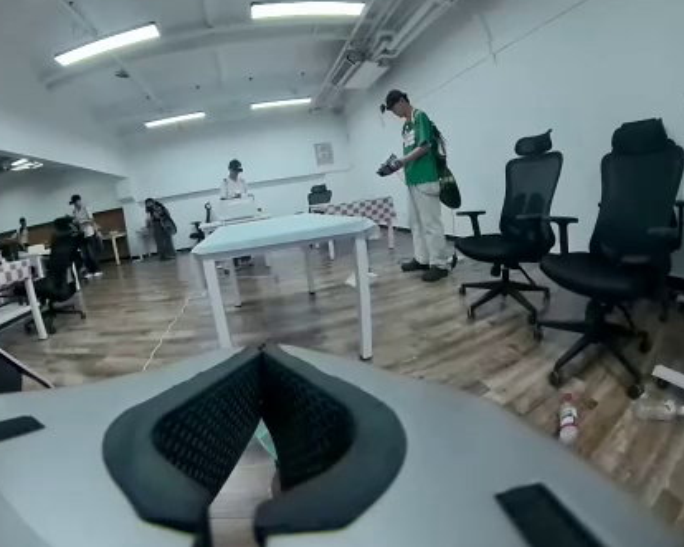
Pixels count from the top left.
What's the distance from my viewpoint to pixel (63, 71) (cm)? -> That's 128.5 centimetres.
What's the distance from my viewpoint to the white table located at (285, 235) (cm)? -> That's 105.9 centimetres.
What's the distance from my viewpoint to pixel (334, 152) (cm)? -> That's 581.4 centimetres.
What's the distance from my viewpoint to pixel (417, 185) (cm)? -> That's 224.1 centimetres.
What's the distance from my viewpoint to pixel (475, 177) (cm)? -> That's 299.8 centimetres.
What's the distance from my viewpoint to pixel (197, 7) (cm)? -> That's 163.5 centimetres.
